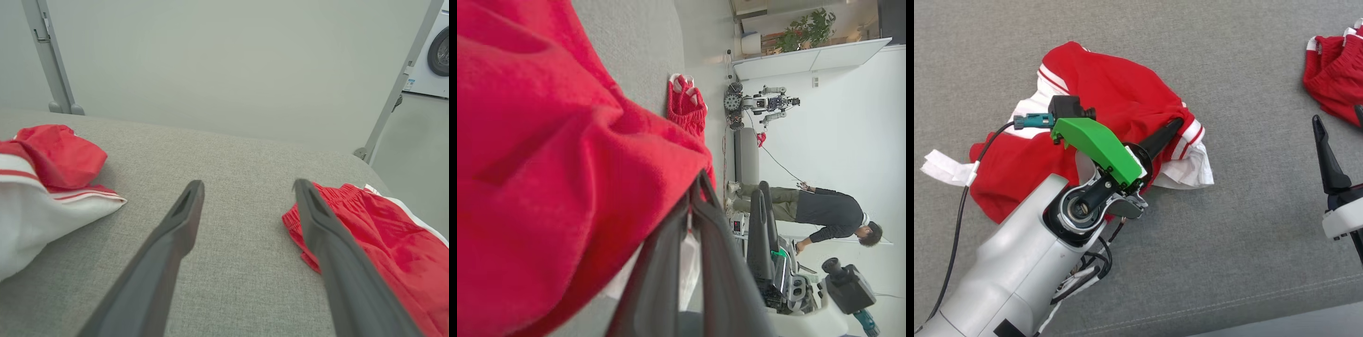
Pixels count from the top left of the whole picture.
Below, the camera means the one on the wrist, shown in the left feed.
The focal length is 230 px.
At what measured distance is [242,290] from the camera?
0.191 metres

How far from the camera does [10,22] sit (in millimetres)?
611

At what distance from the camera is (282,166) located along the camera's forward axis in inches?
13.54

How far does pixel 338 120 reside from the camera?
616 millimetres

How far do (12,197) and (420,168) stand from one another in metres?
1.576

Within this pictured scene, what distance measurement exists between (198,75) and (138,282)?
0.628m

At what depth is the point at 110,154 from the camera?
324 mm

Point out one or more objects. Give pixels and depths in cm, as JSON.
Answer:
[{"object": "garment", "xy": [12, 187], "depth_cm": 14.3}]

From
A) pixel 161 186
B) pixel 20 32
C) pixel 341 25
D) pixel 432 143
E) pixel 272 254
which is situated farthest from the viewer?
pixel 432 143

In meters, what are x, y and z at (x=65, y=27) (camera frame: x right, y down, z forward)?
(-0.417, -0.370, 0.610)

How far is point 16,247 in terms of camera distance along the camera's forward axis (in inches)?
6.12

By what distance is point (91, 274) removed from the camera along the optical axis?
19.0 cm

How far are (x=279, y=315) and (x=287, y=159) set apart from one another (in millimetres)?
232

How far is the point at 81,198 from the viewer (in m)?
0.216

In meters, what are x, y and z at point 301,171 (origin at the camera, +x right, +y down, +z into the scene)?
(0.115, 0.005, 0.336)

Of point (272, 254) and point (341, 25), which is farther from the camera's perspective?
point (341, 25)

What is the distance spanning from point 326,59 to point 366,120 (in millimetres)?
204

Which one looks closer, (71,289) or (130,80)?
(71,289)
